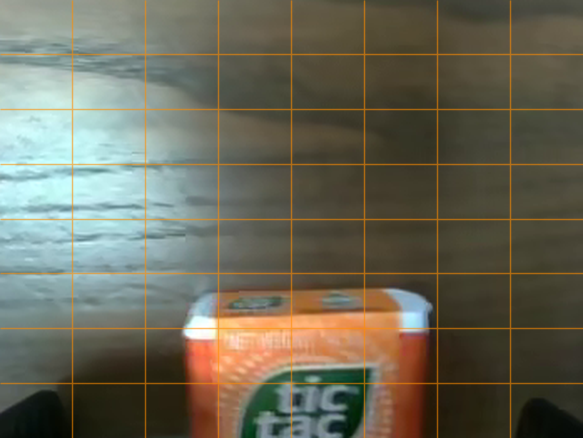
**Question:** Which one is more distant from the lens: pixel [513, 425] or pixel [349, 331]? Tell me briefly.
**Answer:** Probably pixel [513, 425].

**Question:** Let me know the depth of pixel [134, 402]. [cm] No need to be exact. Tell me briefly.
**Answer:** Pixel [134, 402] sits about 10 cm away.

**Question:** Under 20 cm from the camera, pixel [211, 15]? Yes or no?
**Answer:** Yes

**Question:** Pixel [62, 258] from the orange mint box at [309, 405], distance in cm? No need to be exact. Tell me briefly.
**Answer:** Looks like 5 cm.

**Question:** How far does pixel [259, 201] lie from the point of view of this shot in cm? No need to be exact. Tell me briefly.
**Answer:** Somewhere near 10 cm.

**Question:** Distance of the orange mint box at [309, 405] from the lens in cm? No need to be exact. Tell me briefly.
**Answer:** Maybe 8 cm.

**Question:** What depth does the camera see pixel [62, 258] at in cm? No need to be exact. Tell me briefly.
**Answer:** 9 cm from the camera.

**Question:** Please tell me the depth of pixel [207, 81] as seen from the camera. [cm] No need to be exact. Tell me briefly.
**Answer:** I'd estimate 9 cm.

